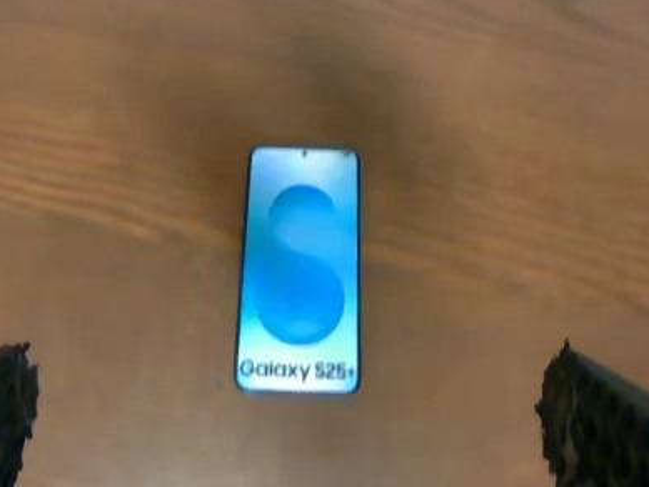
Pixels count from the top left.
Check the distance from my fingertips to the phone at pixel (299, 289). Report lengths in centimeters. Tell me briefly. Estimated at 24.4 cm.
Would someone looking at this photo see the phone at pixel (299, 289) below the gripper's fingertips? No.
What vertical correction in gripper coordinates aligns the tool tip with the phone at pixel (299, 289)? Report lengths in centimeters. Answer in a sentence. The gripper should go 13.3 cm down.
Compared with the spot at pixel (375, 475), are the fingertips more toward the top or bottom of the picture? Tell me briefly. The fingertips are nearer the top of the picture than the spot at pixel (375, 475).
